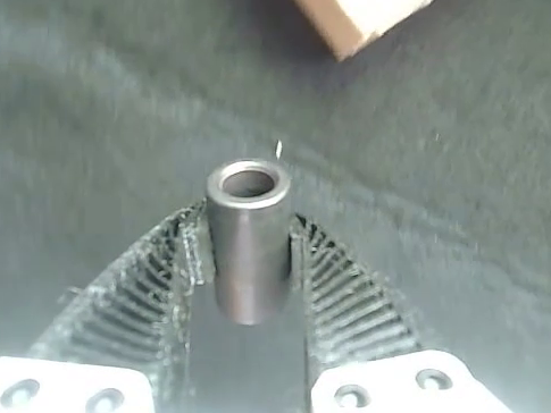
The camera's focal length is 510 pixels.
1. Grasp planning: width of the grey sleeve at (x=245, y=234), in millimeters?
18 mm
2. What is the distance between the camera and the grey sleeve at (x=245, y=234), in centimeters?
11.5 cm
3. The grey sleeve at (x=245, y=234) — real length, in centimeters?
4.3 cm
